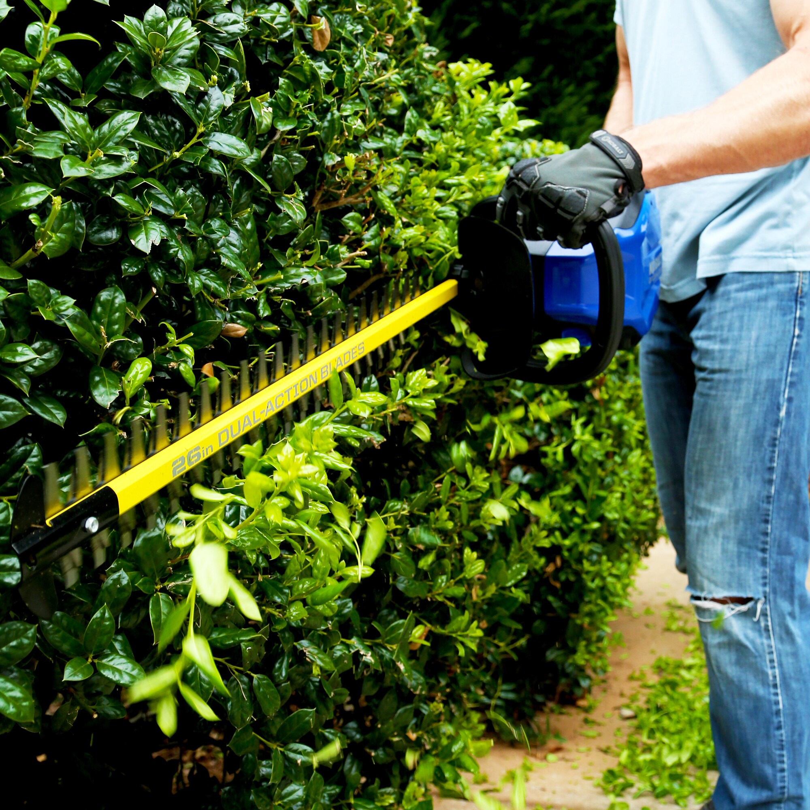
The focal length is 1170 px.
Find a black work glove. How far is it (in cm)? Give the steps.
Position in the image: (570, 189)
Opposite edges: (497, 220), (640, 158)
Size in the image = √((640 - 497)² + (220 - 158)²) = 156 px
Real size ≈ 19.5 cm
Depth = focal length × real size / size in the image = 1170 × 19.5 / 156 = 146.2 cm
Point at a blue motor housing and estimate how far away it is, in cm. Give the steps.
Position in the image: (583, 278)
Opposite edges: (544, 311), (659, 238)
Size in the image = √((659 - 544)² + (311 - 238)²) = 136 px
Real size ≈ 18.6 cm
Depth = focal length × real size / size in the image = 1170 × 18.6 / 136 = 160.0 cm
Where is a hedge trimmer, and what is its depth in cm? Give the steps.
Position in the image: (356, 335)
Opposite edges: (11, 529), (657, 233)
Size in the image = √((657 - 11)² + (529 - 233)²) = 711 px
Real size ≈ 91.2 cm
Depth = focal length × real size / size in the image = 1170 × 91.2 / 711 = 150.1 cm
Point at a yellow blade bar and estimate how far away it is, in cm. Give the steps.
Position in the image: (268, 399)
Opposite edges: (54, 516), (456, 282)
Size in the image = √((456 - 54)² + (516 - 282)²) = 465 px
Real size ≈ 49.8 cm
Depth = focal length × real size / size in the image = 1170 × 49.8 / 465 = 125.3 cm
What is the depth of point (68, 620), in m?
1.123
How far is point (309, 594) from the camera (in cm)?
128.2
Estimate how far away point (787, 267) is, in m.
1.579
